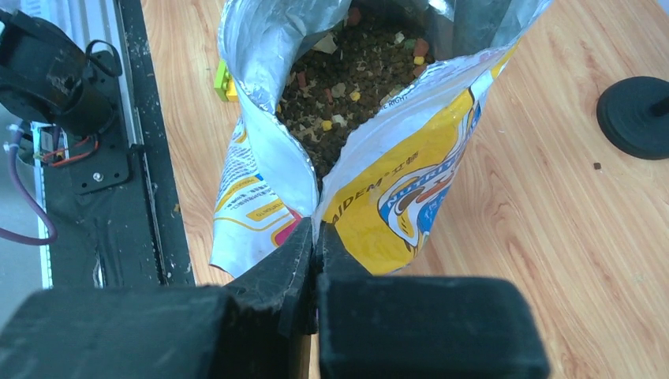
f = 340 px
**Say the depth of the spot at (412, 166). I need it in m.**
0.166 metres

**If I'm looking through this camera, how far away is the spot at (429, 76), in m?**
0.131 metres

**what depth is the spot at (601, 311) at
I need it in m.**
0.365 metres

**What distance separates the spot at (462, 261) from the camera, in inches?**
15.1 inches

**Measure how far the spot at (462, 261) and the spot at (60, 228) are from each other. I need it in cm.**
47.3 centimetres

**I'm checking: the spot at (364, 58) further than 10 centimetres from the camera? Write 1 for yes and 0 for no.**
1

